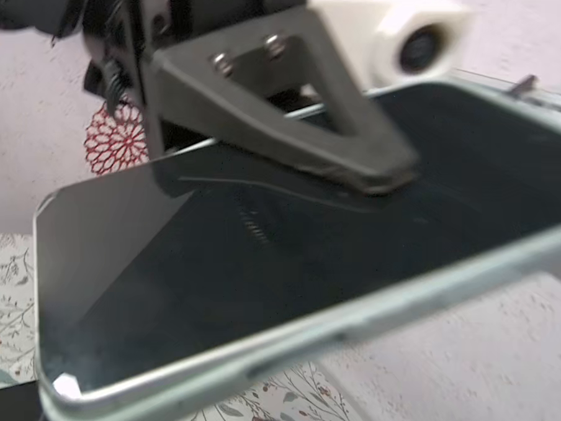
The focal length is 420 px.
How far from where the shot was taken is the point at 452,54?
0.21 meters

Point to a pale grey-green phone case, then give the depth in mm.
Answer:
[361, 325], 93 mm

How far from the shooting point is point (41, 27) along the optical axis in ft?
0.60

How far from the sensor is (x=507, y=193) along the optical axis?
0.382 feet

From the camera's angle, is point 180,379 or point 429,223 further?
point 429,223

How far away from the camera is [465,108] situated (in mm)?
145

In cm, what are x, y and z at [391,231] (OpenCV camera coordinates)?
(2.4, 0.5, 10.8)

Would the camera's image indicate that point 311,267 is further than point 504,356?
No

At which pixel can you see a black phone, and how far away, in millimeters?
(10, 418), 335 millimeters

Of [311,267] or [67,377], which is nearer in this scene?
[67,377]

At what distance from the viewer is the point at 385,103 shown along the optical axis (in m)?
0.15

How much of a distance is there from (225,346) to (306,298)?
0.02 meters

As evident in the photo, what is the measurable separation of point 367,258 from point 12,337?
470 millimetres

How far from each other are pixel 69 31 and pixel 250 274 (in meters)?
0.18

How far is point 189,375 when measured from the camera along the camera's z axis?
0.08 meters

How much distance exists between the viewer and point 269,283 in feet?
0.31

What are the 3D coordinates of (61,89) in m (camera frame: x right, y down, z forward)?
(-0.351, -0.185, 0.606)

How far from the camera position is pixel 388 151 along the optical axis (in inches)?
4.82
